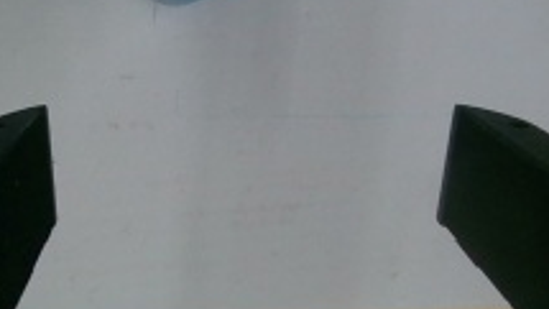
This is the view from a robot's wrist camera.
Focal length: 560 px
The surface at x=494, y=223 is at a depth of 3.8 inches.
As the crow flies, the surface at x=399, y=44 to the surface at x=118, y=3 is 6.3 inches.
When the surface at x=496, y=261 and the surface at x=118, y=3 are compared by camera distance, the farther is the surface at x=118, y=3.
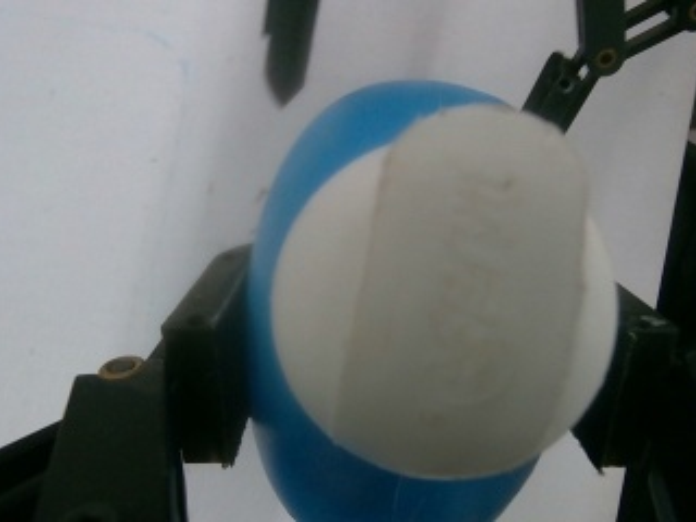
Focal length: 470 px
The surface at x=105, y=218 is at a depth of 11.3 inches.
As the crow flies, the surface at x=251, y=181 to the surface at x=692, y=44 is 10.9 inches.
When the surface at x=294, y=59 and the surface at x=692, y=446 are compared by camera distance, the farther is the surface at x=294, y=59.
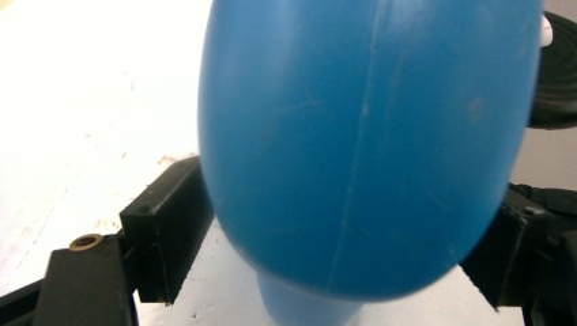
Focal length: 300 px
The surface at x=86, y=192 is at a depth of 8.2 inches.
As the crow flies, the surface at x=59, y=41 to the surface at x=343, y=146 is 14.5 inches.
When the surface at x=343, y=146 and the surface at x=10, y=105 are compared by camera distance, the farther is the surface at x=10, y=105.
